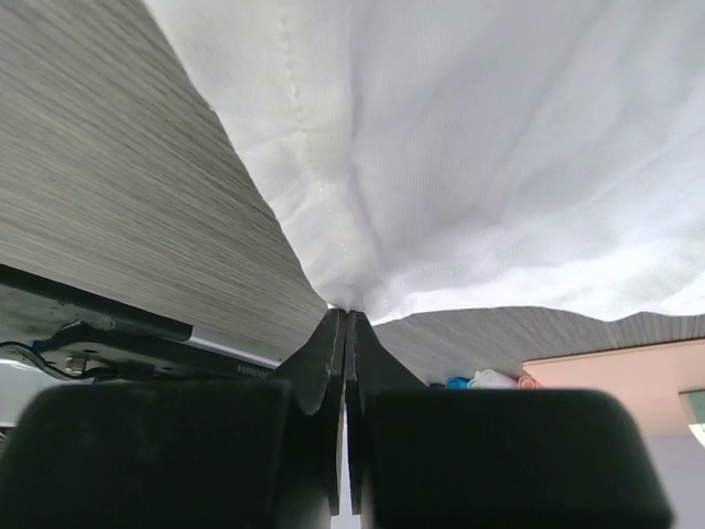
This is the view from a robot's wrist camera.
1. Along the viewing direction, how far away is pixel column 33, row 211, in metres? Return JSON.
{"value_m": 0.11}
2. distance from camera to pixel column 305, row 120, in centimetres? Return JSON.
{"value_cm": 7}
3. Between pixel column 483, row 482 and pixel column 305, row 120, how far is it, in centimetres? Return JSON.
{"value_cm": 6}
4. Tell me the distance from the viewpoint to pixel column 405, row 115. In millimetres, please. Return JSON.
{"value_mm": 76}
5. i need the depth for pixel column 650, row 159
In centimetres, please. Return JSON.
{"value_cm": 9}
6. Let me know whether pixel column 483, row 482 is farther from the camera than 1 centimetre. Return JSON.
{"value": true}
